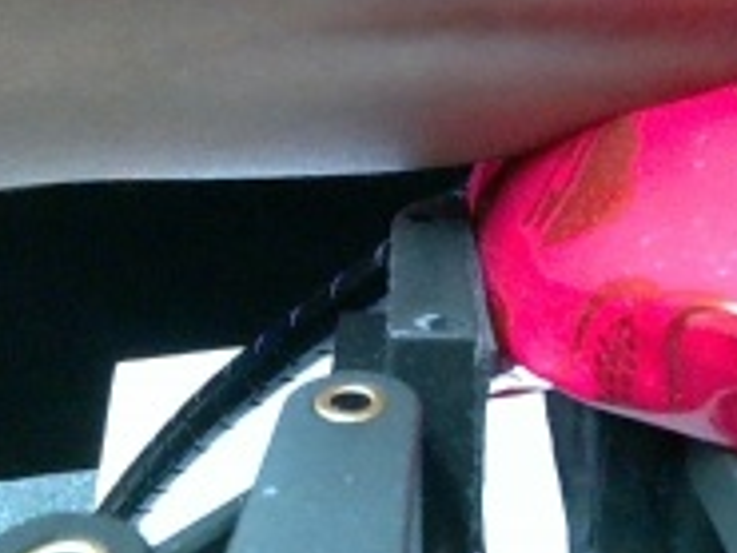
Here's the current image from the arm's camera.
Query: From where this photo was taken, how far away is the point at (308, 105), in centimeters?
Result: approximately 10.3 centimeters
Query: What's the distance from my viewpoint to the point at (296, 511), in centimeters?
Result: approximately 6.4 centimeters
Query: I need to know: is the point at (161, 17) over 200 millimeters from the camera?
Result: no
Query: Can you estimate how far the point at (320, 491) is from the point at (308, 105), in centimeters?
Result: approximately 5.3 centimeters
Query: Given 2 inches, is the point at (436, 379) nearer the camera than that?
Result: no
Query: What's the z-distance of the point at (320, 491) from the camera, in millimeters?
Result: approximately 65 millimeters
